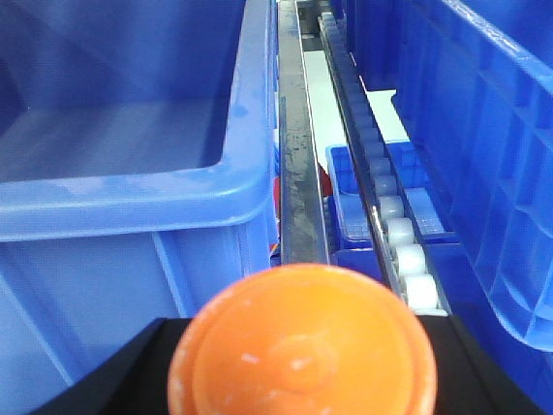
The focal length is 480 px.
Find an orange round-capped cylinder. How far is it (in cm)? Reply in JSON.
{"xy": [302, 372], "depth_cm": 7.7}
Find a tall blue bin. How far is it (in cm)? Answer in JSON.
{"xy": [523, 194], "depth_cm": 28.2}
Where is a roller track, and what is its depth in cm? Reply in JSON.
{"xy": [387, 214], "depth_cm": 43.7}
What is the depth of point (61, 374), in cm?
23.0
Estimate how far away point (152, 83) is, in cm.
58.5
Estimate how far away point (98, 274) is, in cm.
19.9
